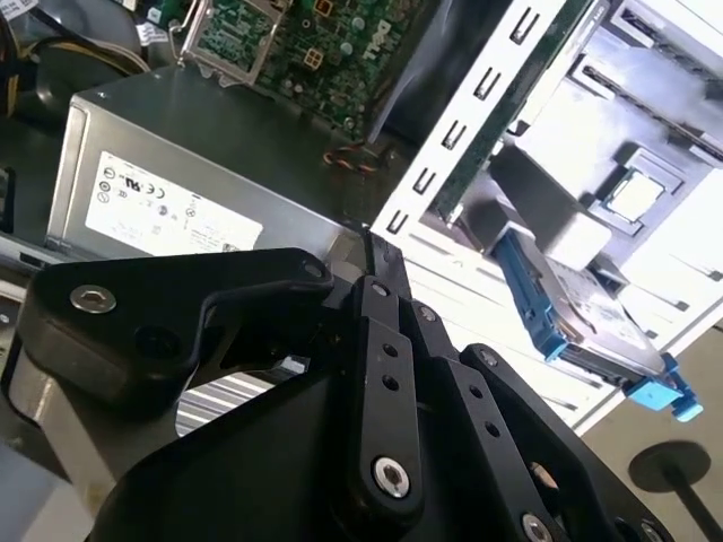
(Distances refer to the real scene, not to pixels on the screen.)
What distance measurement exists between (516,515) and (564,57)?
25.5 cm

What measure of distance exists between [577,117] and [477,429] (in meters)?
0.32

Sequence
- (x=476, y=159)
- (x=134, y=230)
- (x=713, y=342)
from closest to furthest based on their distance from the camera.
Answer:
(x=134, y=230) → (x=476, y=159) → (x=713, y=342)

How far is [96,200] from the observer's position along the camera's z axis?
212 millimetres

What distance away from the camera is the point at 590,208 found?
36.0cm

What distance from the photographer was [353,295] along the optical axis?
11.7cm

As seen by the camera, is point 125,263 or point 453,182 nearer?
point 125,263

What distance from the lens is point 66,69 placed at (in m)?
0.32

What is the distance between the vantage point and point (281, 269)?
0.343 ft

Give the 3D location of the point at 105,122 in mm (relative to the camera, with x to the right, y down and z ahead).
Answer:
(-111, -64, 192)

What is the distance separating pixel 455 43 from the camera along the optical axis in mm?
177

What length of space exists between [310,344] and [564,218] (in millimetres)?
177

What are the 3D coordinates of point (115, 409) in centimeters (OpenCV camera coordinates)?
(-3.7, 2.1, 6.7)

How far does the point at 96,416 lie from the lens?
66mm

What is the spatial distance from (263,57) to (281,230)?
0.469 feet

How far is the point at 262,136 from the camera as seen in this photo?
25.9 centimetres

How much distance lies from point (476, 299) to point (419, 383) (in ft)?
1.12

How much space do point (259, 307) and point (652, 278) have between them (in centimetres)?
43.6

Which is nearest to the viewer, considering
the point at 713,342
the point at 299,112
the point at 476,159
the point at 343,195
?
the point at 343,195

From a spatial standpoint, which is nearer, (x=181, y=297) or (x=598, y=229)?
(x=181, y=297)

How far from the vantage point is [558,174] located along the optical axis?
0.36 metres

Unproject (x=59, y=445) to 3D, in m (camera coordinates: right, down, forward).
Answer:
(-0.046, 0.027, 0.068)

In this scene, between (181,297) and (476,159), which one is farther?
(476,159)
